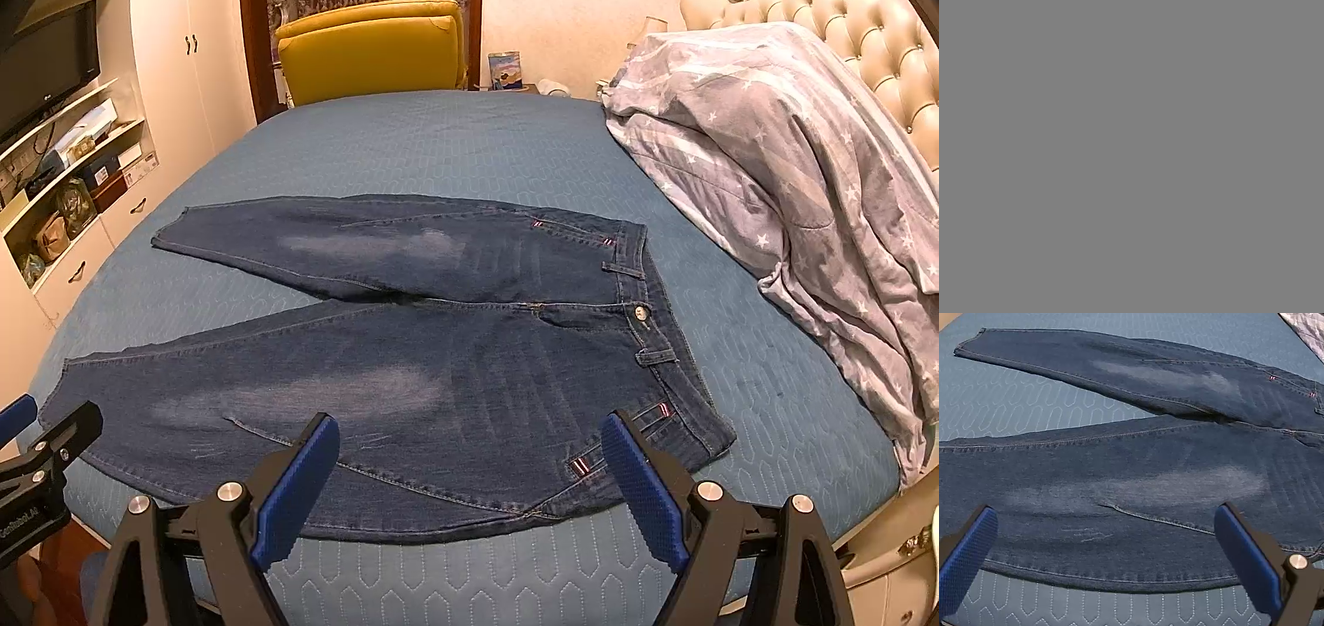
Is pixel (1040,416) further away from the camera than pixel (1125,482)? Write 1 for yes and 0 for no.
=> 1
Next: pixel (939,553) or pixel (1121,355), which is closer to the camera?
=> Pixel (939,553)
How far apart are pixel (1121,355) and pixel (1040,416) in real space, point to point?
=> 0.251m
distance camera pixel (1028,324)
=> 0.664m
If I'm looking through this camera, how far away is pixel (1234,444)?
=> 0.417m
Work out how far pixel (1296,348) is from the camera's viewpoint.
=> 0.751m
